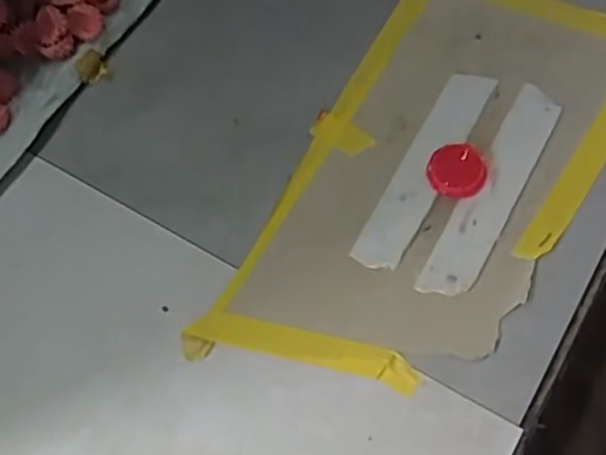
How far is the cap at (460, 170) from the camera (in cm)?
33.2
